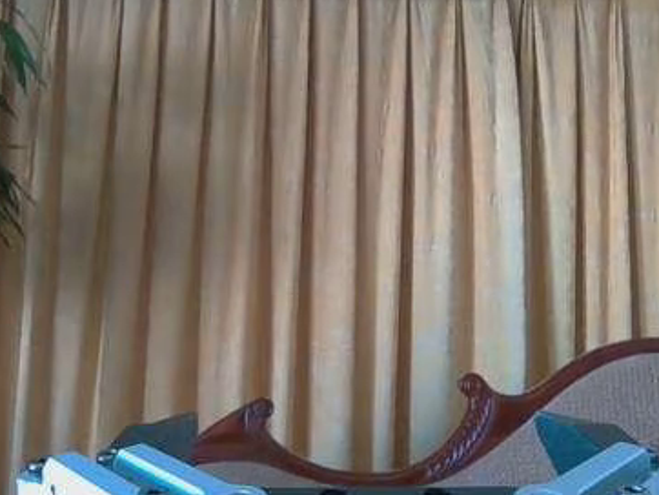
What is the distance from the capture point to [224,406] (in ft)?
7.76

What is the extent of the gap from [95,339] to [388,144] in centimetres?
120.8

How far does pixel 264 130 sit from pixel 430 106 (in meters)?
0.59

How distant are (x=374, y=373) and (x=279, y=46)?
1.20 meters

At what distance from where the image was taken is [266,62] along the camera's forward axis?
8.363 feet

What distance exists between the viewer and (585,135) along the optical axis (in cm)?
254.8

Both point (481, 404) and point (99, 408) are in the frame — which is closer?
point (481, 404)

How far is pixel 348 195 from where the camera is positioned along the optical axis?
248.1 centimetres

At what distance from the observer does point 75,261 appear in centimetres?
245.6

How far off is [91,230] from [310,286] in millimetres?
777

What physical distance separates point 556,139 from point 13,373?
203.3 cm

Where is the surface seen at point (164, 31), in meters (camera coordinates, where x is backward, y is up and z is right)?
(-2.557, 0.766, -0.586)

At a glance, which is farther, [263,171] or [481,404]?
[263,171]

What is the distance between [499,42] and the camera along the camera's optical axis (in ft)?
8.34

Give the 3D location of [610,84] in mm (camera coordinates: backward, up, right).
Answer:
(-2573, 585, 1009)

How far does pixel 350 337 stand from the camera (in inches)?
95.07

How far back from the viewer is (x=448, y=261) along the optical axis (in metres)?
2.44

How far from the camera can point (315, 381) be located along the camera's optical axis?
2414 millimetres

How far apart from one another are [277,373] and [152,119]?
989 millimetres

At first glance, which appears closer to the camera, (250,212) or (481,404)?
(481,404)

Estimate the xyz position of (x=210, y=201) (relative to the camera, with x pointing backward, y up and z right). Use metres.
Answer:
(-2.489, 0.160, -0.413)
